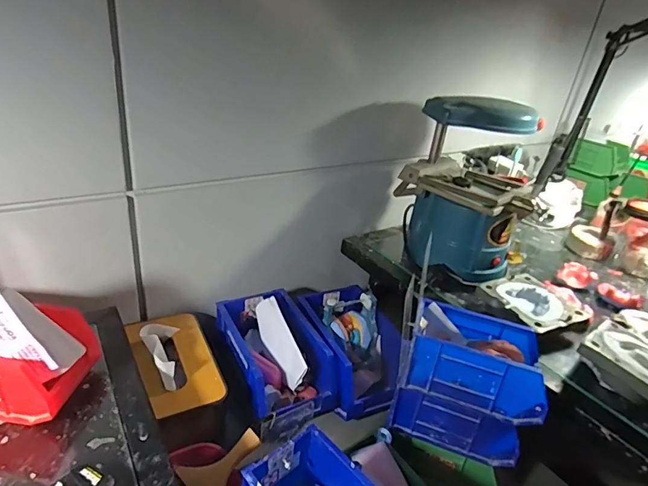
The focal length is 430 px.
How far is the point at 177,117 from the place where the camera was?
660mm

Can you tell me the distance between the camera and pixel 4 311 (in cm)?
42.2

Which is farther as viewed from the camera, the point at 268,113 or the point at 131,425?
the point at 268,113

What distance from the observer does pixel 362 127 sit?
853mm

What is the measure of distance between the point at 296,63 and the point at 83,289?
1.708ft

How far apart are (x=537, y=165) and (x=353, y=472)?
1.022 metres

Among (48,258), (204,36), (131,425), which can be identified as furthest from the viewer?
(204,36)

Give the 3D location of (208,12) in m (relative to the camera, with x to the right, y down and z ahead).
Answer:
(-0.177, -0.355, 0.659)

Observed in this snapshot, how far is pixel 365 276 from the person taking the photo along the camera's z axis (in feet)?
3.267

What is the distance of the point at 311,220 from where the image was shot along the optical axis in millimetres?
895

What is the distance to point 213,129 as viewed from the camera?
2.344 feet

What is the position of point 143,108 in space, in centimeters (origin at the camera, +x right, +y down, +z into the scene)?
(-25.7, -19.3, 60.9)

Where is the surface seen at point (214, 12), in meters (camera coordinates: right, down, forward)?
(-0.171, -0.358, 0.665)

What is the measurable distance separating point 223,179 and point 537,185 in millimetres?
829

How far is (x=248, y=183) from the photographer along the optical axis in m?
0.780

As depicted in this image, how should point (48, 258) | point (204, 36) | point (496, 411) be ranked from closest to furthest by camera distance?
point (496, 411) < point (48, 258) < point (204, 36)

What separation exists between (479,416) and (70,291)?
23.76 inches

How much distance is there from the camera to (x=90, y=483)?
0.390 m

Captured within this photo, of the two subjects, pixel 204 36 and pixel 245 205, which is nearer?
pixel 204 36

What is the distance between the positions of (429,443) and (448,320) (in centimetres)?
17.7

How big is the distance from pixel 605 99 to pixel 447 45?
0.702 metres

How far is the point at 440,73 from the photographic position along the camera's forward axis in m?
0.943

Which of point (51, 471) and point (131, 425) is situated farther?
point (131, 425)
